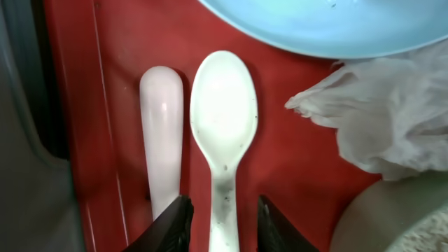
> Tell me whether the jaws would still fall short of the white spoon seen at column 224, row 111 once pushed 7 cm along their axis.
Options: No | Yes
No
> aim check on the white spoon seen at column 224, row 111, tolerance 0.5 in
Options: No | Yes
No
